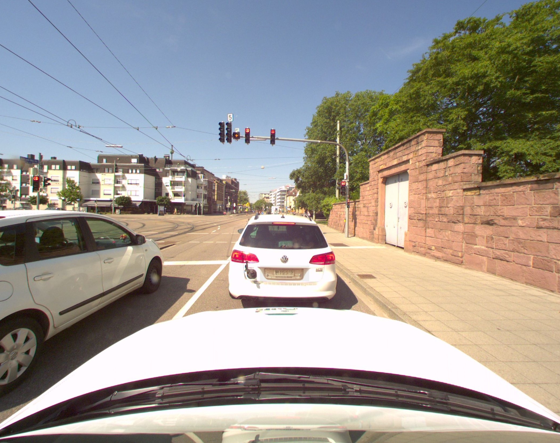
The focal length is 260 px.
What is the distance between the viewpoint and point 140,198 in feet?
210

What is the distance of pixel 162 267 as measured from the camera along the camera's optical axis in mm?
5192

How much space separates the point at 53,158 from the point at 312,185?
7254cm

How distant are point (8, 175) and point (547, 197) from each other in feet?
292

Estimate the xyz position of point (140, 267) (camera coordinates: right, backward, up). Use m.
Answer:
(-2.34, -4.33, -0.76)

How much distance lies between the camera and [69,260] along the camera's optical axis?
2.86m

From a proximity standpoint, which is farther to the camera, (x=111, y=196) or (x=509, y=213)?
(x=111, y=196)

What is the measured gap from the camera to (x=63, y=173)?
59.9 metres

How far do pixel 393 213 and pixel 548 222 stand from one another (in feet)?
20.6

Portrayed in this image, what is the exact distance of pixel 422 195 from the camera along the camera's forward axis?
816 cm

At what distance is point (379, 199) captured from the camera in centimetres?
1169

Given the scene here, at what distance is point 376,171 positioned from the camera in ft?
38.8

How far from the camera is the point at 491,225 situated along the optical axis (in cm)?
575

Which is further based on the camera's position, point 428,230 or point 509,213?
point 428,230

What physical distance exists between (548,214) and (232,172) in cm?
2520

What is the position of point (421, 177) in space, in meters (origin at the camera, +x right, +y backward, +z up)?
(4.43, -8.19, 1.38)

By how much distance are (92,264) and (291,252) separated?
100 inches

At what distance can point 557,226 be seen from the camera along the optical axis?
4408mm

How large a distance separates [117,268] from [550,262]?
6929 mm

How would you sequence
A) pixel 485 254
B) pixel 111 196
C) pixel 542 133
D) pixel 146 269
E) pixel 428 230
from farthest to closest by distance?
pixel 111 196 > pixel 542 133 > pixel 428 230 > pixel 485 254 > pixel 146 269

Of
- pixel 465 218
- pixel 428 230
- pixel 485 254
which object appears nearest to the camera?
pixel 485 254

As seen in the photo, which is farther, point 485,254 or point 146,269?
point 485,254

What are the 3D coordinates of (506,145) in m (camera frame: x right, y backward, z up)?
(9.38, -10.88, 3.11)
